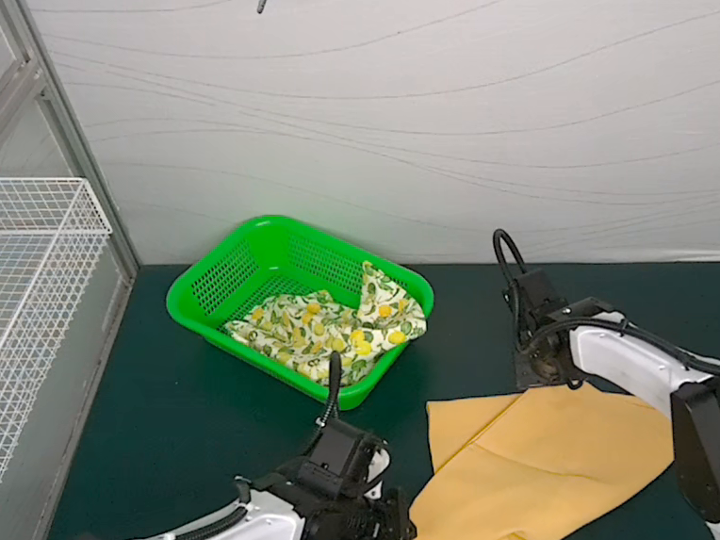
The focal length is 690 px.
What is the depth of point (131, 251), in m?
1.228
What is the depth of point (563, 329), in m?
0.772
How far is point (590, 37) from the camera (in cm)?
94.8
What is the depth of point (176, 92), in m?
1.007
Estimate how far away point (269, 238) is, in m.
1.173
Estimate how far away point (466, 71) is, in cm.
97.0
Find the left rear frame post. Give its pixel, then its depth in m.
(20, 27), 0.902 m
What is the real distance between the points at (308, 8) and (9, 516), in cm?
77.9
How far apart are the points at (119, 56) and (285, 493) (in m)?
0.684
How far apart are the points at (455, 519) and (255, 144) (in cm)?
64.2
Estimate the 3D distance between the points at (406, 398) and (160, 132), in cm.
55.7
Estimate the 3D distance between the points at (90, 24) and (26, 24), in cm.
7.7
